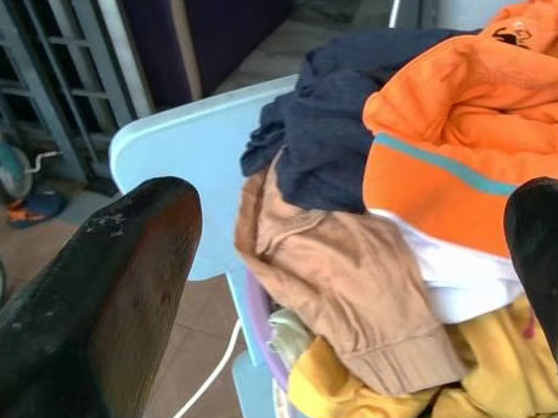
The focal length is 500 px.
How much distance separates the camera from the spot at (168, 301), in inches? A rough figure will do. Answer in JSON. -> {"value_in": 3}
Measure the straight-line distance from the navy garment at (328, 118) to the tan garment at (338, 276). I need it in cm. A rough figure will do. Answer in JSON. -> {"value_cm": 10}
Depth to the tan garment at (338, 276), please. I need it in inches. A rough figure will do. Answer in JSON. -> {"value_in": 12}
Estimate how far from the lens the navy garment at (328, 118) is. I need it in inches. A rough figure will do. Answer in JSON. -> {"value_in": 12}
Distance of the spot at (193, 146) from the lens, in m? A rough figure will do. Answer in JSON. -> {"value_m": 0.46}
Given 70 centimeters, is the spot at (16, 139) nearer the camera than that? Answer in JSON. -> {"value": false}
